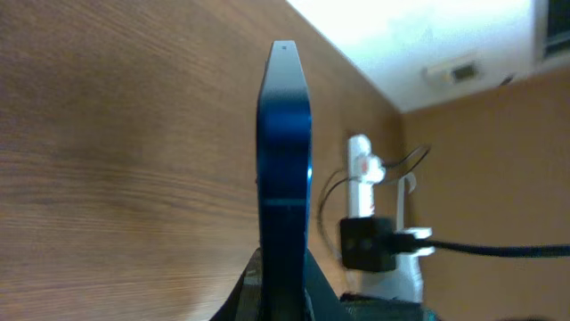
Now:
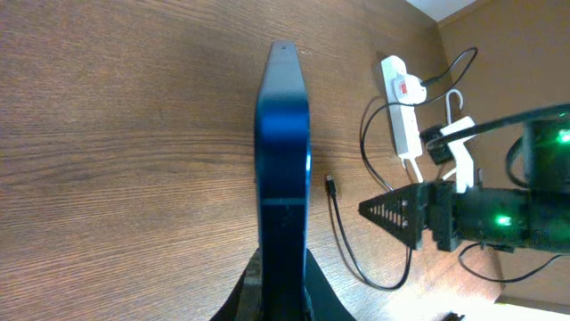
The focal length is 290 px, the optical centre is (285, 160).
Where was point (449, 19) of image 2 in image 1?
[411, 114]
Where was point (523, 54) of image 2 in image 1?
[465, 157]
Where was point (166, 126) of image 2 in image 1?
[141, 164]
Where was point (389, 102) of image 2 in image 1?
[350, 178]
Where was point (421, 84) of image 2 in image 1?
[381, 165]
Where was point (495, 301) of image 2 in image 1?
out of view
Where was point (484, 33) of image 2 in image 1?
[438, 132]
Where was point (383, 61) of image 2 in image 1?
[351, 139]
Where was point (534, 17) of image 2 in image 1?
[476, 129]
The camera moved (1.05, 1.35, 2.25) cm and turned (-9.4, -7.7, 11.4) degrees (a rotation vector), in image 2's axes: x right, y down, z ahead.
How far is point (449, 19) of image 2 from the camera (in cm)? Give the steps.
Match in image 1: (411, 114)
Lens distortion: small
Without the rotation = (411, 114) rotated by (9.4, 7.7, -11.4) degrees = (450, 27)
Shift in y = 27 - 19 = 8 px, too small to triangulate
Depth ≈ 86.8 cm
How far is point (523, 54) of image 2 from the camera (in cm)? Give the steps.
Match in image 1: (465, 157)
Lens distortion: small
Without the rotation = (465, 157) rotated by (9.4, 7.7, -11.4) degrees = (520, 62)
Shift in y = 62 - 54 = 8 px, too small to triangulate
Depth ≈ 74.4 cm
